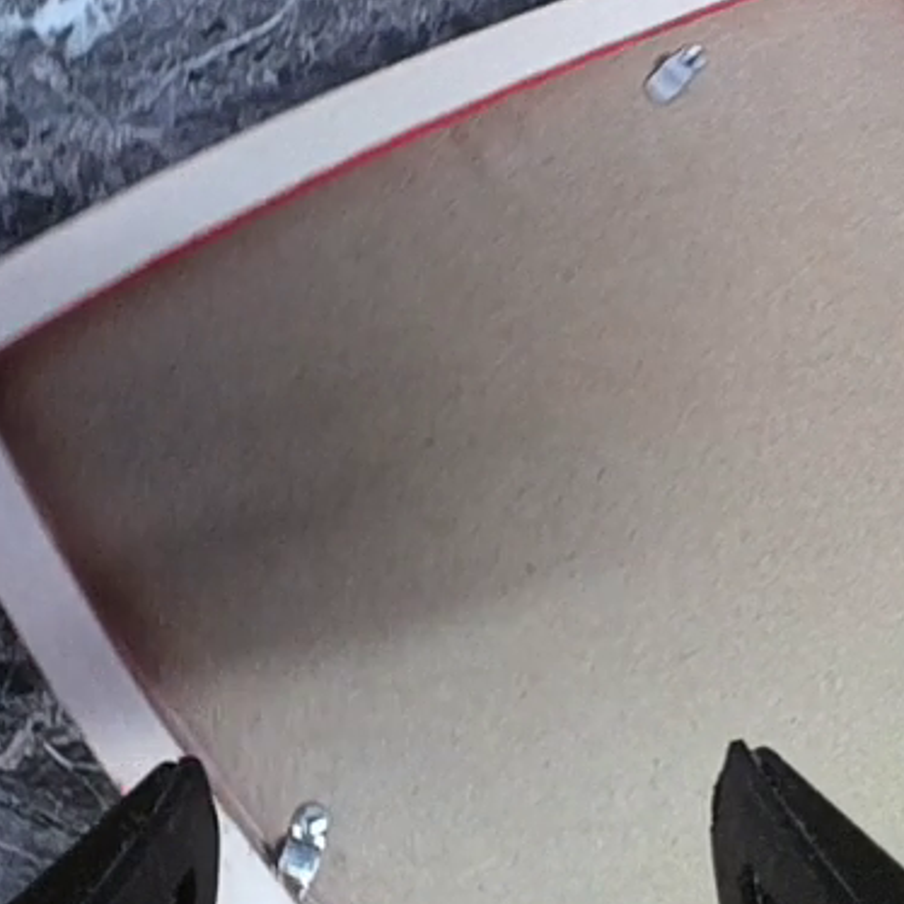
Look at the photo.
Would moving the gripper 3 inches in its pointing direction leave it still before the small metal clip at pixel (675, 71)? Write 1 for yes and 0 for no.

1

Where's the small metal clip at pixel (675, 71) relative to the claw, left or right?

right

